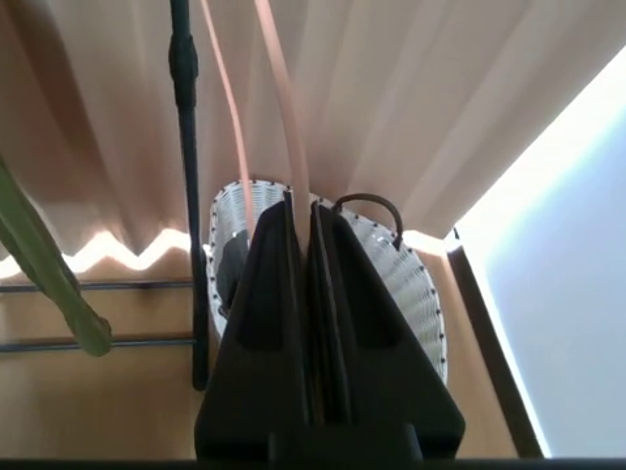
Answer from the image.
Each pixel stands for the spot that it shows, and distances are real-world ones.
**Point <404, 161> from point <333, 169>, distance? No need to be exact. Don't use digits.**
eighteen centimetres

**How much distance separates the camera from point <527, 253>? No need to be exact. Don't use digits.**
one hundred ten centimetres

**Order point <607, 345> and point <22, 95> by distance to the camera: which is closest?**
point <22, 95>

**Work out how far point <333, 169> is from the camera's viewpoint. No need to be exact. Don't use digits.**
one hundred six centimetres

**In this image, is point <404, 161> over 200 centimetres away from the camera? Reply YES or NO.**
NO

